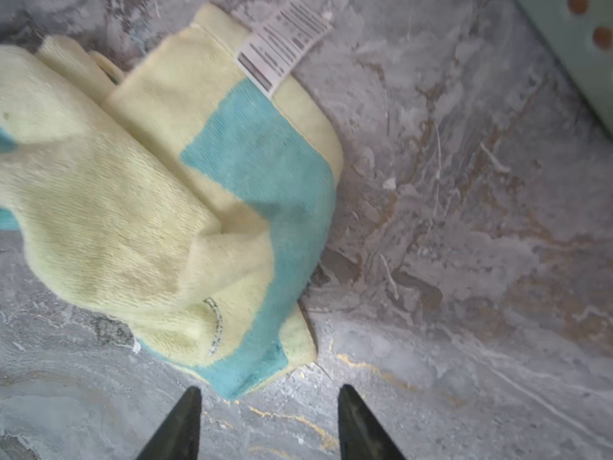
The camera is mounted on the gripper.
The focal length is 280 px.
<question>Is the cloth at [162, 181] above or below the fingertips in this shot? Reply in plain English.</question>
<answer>The cloth at [162, 181] appears above the fingertips in the shot.</answer>
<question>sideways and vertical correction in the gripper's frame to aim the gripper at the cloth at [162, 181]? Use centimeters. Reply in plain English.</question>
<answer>Aligning the claw with the cloth at [162, 181] in the gripper frame takes 5.7 centimeters left and 4.7 centimeters up.</answer>
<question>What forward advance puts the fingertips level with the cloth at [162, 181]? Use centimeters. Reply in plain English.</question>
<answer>Along the tool axis, the cloth at [162, 181] sits beyond the tool tip by 9.1 centimeters.</answer>
